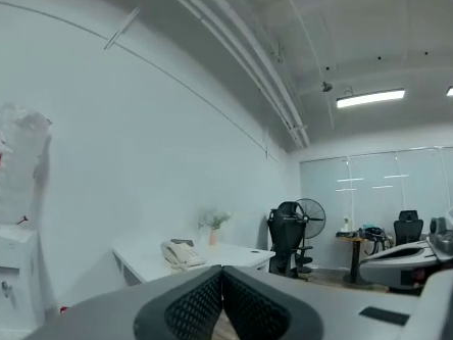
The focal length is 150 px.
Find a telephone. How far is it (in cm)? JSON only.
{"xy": [182, 256], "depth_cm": 63.1}
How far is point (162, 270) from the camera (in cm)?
55.8
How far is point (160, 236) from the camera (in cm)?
101.1
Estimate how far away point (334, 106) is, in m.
2.792
